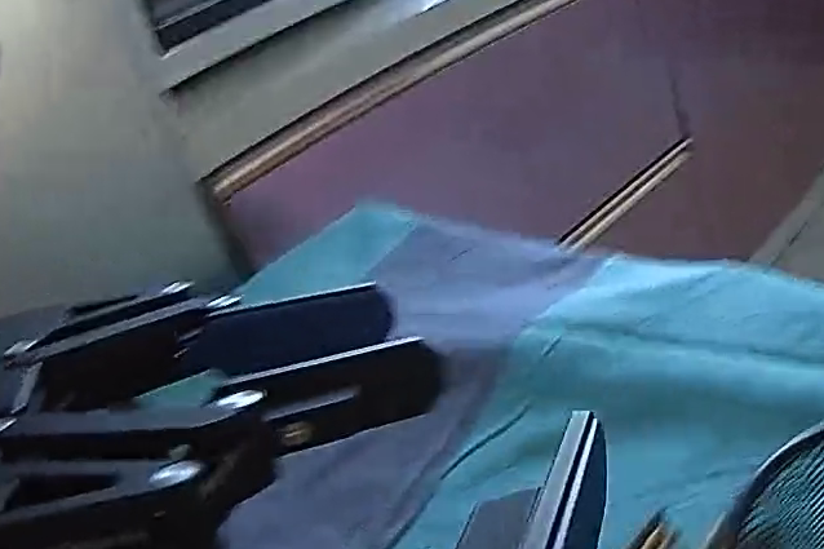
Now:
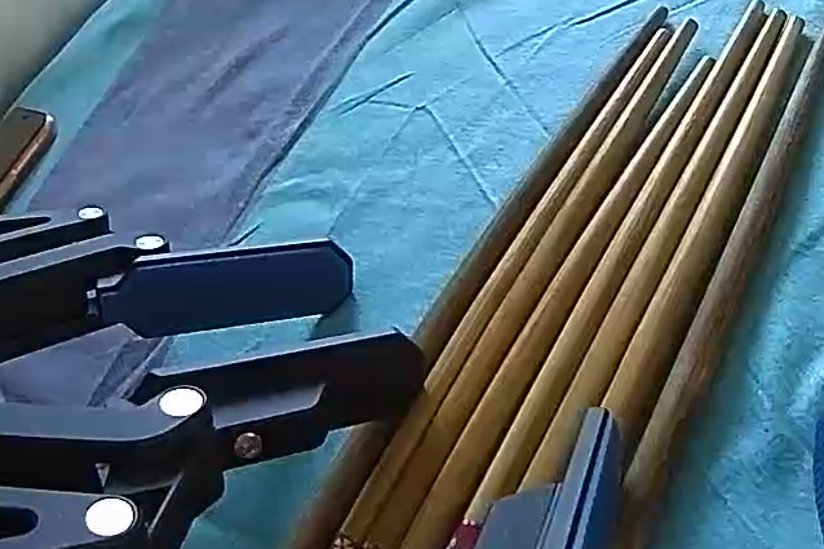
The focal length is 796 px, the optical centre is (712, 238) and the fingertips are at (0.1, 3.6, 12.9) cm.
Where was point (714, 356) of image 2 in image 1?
out of view
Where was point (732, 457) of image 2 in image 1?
out of view
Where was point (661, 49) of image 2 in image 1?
[657, 546]
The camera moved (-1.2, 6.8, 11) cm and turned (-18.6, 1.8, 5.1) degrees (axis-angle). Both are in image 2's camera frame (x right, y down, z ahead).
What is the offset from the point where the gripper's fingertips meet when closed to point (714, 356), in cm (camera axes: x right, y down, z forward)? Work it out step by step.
In image 1: out of view, so can't triangulate
Depth ≈ 13.9 cm
Right of the camera = (x - centre x) × depth / focal length = (714 - 712) × 13.9 / 796 = 0.0 cm
Down from the camera = (y - centre y) × depth / focal length = (356 - 238) × 13.9 / 796 = 2.1 cm
Offset = (right, down, depth) - fingertips = (0.0, 2.1, 13.9) - (0.1, 3.6, 12.9) = (-0.1, -1.5, 1.0) cm
Between the fingers? maybe
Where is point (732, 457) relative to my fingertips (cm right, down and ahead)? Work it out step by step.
In image 1: out of view, so can't triangulate
Depth ≈ 12.8 cm
Right of the camera = (x - centre x) × depth / focal length = (732 - 712) × 12.8 / 796 = 0.3 cm
Down from the camera = (y - centre y) × depth / focal length = (457 - 238) × 12.8 / 796 = 3.5 cm
Offset = (right, down, depth) - fingertips = (0.3, 3.5, 12.8) - (0.1, 3.6, 12.9) = (0.2, -0.1, -0.1) cm
Between the fingers? yes
